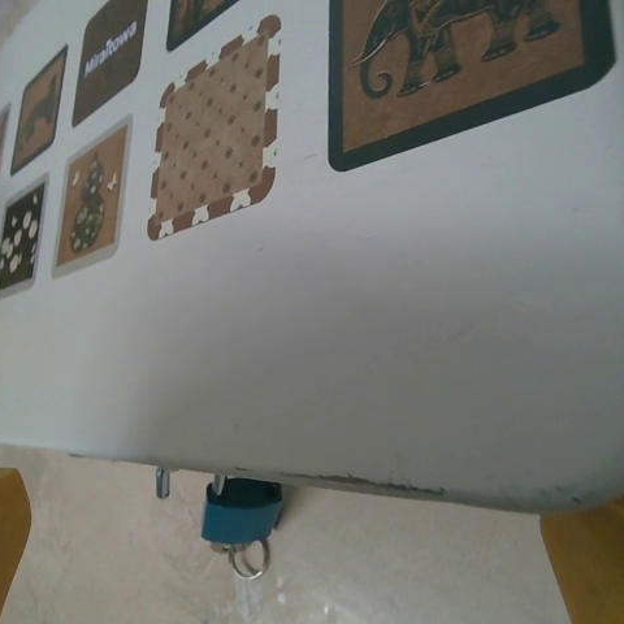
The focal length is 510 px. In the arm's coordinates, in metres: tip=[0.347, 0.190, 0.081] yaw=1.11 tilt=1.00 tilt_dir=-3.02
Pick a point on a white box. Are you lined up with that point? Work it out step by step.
White box: pixel (388, 325)
Going straight down, the gripper lands at: (284, 493)
Gap right in the image ≈ 0.031 m
Gap up in the image ≈ 0.023 m
Image right, in the arm's axes = (cos(yaw), sin(yaw)) = (cos(1.11), sin(1.11)) = (0.445, 0.896)
Image up, in the arm's axes = (-sin(yaw), cos(yaw)) = (-0.896, 0.445)
Move = gap right × image right + gap up × image up = 0.031 × (0.445, 0.896) + 0.023 × (-0.896, 0.445) = (-0.007, 0.038) m
Target = tip + move = (0.347, 0.190) + (-0.007, 0.038) = (0.340, 0.228) m
Distance to move = √((-0.007)² + 0.038²) = 0.039 m
Lined up (within 0.02 m)? 0.039 ≥ 0.02, so no
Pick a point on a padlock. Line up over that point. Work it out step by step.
Padlock: pixel (241, 510)
Going straight down, the gripper lands at: (284, 493)
Gap right in the image ≈ -0.061 m
Gap up in the image ≈ -0.008 m
Image right, in the arm's axes = (cos(yaw), sin(yaw)) = (cos(1.11), sin(1.11)) = (0.445, 0.896)
Image up, in the arm's axes = (-sin(yaw), cos(yaw)) = (-0.896, 0.445)
Move = gap right × image right + gap up × image up = -0.061 × (0.445, 0.896) + (-0.008) × (-0.896, 0.445) = (-0.020, -0.058) m
Target = tip + move = (0.347, 0.190) + (-0.020, -0.058) = (0.327, 0.132) m
Distance to move = √((-0.020)² + (-0.058)²) = 0.061 m
Lined up already (within 0.02 m)? 0.061 ≥ 0.02, so no
